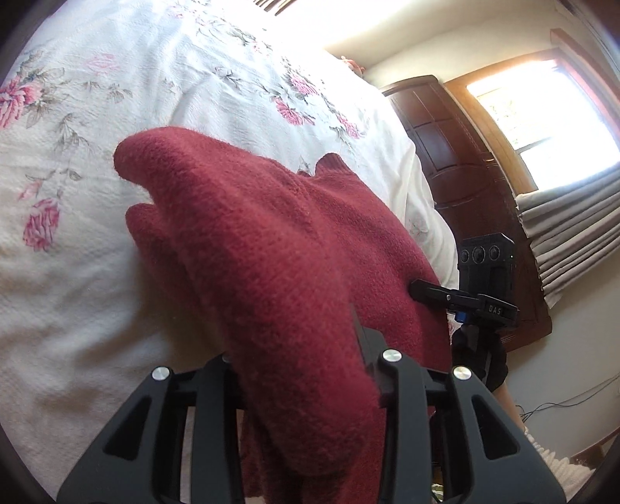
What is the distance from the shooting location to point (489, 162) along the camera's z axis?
0.97m

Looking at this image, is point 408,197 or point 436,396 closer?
point 436,396

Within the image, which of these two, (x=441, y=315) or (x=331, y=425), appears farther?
(x=441, y=315)

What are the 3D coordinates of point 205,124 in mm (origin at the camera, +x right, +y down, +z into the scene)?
(-144, -177, 266)

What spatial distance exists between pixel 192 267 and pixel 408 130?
58.82 inches

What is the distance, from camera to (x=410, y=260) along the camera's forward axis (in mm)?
186

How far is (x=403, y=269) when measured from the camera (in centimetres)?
18.1

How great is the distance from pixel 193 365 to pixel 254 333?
13.4cm

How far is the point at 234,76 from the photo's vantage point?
36.5cm

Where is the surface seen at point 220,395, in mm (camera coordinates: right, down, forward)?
(-28, 44, 61)

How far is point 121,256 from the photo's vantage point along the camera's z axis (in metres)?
0.14

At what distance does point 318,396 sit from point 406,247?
0.16m

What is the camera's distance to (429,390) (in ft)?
0.22

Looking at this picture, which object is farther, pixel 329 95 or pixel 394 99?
pixel 394 99

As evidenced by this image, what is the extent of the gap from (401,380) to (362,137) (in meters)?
0.85

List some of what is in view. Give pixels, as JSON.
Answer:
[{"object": "red knit sweater", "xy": [271, 240]}, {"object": "floral bedspread", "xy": [97, 240]}]

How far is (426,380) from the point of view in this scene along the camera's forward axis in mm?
70

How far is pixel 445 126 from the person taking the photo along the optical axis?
1.11m
